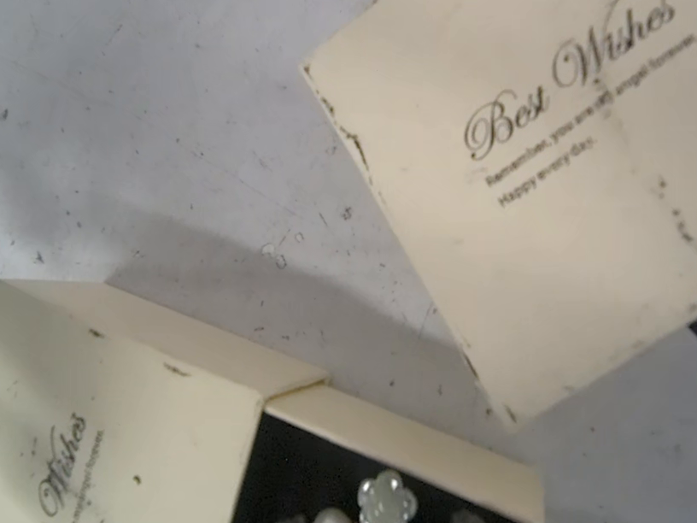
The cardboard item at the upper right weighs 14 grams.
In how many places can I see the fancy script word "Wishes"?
The word "Wishes" appears in two places.
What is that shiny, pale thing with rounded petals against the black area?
It is a small flower-shaped ornament.
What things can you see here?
Cream gift boxes, small ornaments, a scuffed pale surface
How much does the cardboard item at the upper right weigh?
14 grams
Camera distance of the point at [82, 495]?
~5.1 in
